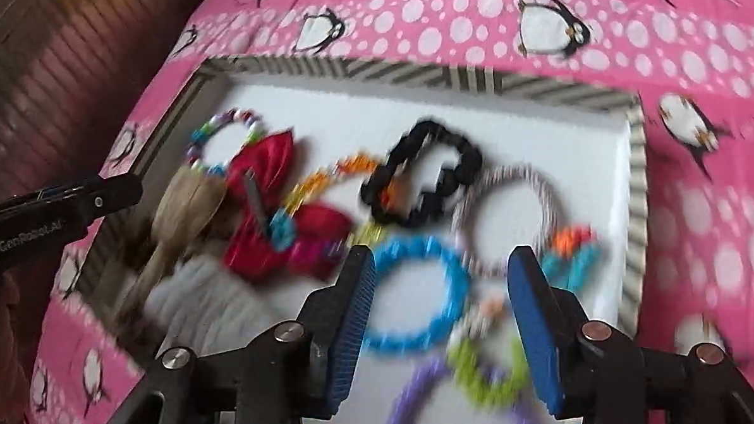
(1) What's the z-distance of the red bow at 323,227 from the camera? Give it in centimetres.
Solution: 20.0 cm
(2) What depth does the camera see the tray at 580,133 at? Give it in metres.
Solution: 0.215 m
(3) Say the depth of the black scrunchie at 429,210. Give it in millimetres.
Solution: 197 mm
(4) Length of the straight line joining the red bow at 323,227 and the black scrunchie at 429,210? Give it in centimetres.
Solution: 5.7 cm
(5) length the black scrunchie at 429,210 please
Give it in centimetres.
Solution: 6.6 cm
